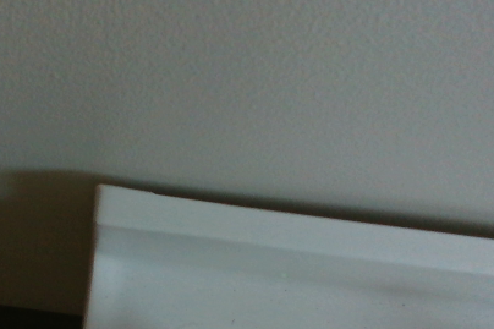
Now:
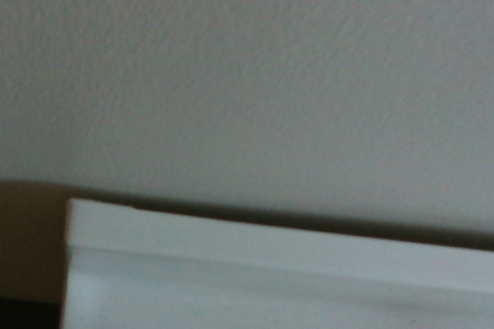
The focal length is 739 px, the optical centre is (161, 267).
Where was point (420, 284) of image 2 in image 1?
[407, 264]
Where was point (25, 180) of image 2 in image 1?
[60, 168]
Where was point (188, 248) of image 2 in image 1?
[202, 229]
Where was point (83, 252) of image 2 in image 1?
[109, 233]
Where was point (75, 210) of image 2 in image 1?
[103, 194]
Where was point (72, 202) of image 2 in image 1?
[101, 187]
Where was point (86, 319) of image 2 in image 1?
[109, 297]
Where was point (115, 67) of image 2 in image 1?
[145, 58]
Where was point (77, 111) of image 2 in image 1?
[111, 99]
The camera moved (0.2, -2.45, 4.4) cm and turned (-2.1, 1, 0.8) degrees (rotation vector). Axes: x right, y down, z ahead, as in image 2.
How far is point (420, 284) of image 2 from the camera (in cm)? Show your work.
In image 1: (407, 264)
Lens distortion: small
Corrected for the turn = (407, 264) rotated by (2.1, -1, -0.8) degrees = (393, 234)
Shift in y = 234 − 284 = -50 px
Pixels from centre = 234 − 267 = -33 px
Depth = (focal length × move down − pixels from centre × move ahead) ÷ shift = (739 × (-2.45) − (-33) × 4.4) ÷ (-50) = (-1810.55 − (-145.2)) ÷ (-50) = -1665.35 ÷ (-50) = 33.3 cm
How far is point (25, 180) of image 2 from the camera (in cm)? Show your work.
In image 1: (60, 168)
Lens distortion: small
Corrected for the turn = (60, 168) rotated by (2.1, -1, -0.8) degrees = (45, 142)
Shift in y = 142 − 180 = -38 px
Pixels from centre = 142 − 267 = -125 px
Depth = (focal length × move down − pixels from centre × move ahead) ÷ shift = (739 × (-2.45) − (-125) × 4.4) ÷ (-38) = (-1810.55 − (-550)) ÷ (-38) = -1260.55 ÷ (-38) = 33.2 cm
